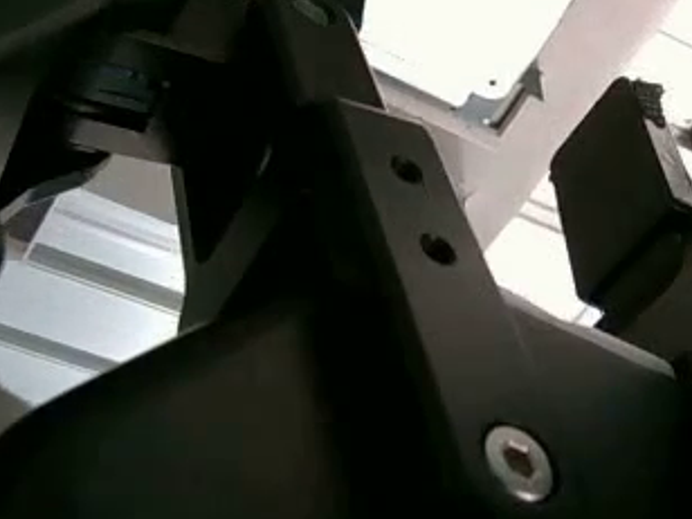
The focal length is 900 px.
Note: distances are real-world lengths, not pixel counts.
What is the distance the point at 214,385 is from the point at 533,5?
13.3cm

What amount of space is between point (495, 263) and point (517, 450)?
0.187m

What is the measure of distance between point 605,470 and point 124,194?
184mm

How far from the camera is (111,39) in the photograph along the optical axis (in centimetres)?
10.2

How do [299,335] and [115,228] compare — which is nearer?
[299,335]

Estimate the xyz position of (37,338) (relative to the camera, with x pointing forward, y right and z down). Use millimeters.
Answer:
(293, -97, 25)

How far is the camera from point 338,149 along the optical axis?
9.2cm

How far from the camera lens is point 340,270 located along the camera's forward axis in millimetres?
86

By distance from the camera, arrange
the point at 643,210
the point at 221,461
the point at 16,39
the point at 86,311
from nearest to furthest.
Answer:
the point at 221,461 → the point at 16,39 → the point at 643,210 → the point at 86,311

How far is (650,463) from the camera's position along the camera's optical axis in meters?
0.086

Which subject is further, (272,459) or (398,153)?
(398,153)

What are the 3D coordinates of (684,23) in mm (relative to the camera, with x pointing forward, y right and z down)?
(201, 80, -56)

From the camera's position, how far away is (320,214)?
92 mm

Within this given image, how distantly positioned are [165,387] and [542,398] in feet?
0.103

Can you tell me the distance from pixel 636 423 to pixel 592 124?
0.266 ft

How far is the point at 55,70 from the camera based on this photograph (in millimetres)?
99

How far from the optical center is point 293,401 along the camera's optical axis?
0.074m

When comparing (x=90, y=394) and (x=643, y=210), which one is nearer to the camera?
(x=90, y=394)

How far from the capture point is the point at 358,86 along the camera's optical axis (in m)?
0.106

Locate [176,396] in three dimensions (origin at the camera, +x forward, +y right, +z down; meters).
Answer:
(0.070, -0.013, 0.010)

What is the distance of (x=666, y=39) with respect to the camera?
204mm

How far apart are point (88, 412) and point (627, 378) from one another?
2.21 inches

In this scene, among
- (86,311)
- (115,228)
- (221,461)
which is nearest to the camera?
(221,461)
